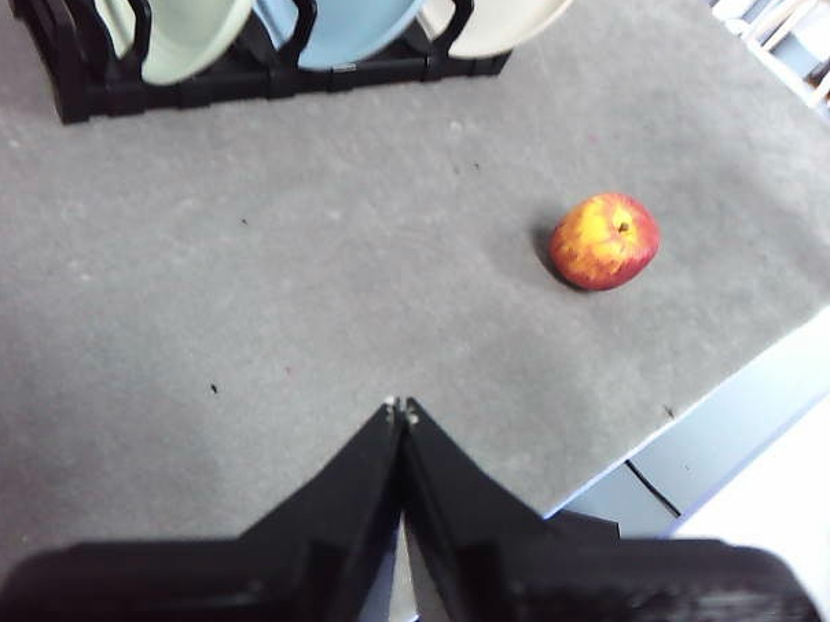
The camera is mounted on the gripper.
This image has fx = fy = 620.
up or down in the cam view to aim at the green plate located at (184, 11)
The gripper should go up.
How far forward must the end effector still travel before its fingertips come level with the green plate located at (184, 11)?
Looks like 34.6 cm.
lateral delta fingertips to the green plate located at (184, 11)
Close to 14.5 cm to the left.
